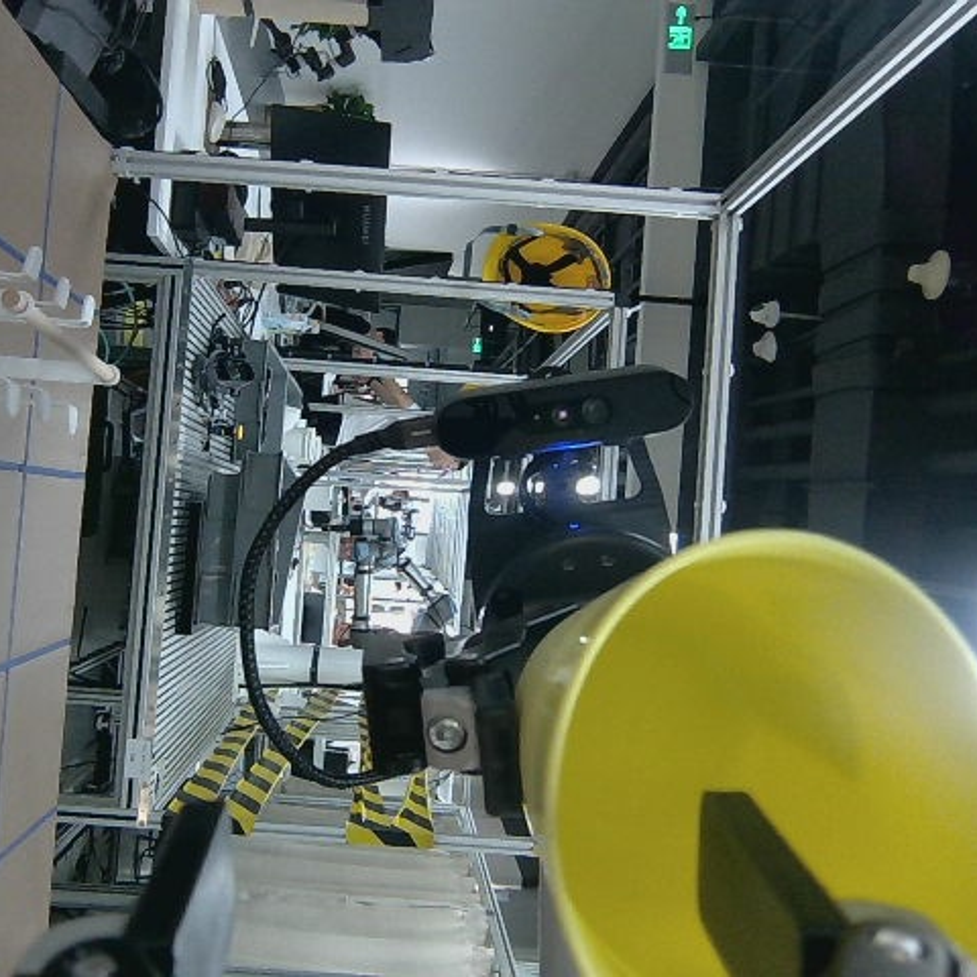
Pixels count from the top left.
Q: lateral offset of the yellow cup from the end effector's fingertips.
7.4 cm right.
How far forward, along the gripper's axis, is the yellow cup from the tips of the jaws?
5.1 cm.
